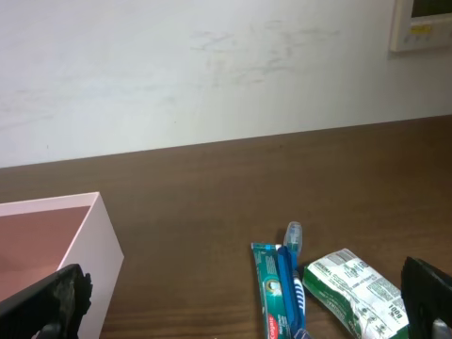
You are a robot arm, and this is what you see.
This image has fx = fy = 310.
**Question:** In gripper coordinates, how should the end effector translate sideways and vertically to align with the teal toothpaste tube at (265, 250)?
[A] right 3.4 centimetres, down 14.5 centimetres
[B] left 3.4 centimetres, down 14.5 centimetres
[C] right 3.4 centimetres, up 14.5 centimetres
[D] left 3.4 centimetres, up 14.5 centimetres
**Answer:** [A]

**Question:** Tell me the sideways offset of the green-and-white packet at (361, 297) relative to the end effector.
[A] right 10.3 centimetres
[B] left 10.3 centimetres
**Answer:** [A]

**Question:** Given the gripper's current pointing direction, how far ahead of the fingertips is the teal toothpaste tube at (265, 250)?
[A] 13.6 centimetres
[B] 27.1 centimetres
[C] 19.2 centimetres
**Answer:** [C]

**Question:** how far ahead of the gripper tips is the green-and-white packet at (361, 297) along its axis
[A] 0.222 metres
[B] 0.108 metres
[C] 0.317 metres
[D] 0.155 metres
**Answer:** [B]

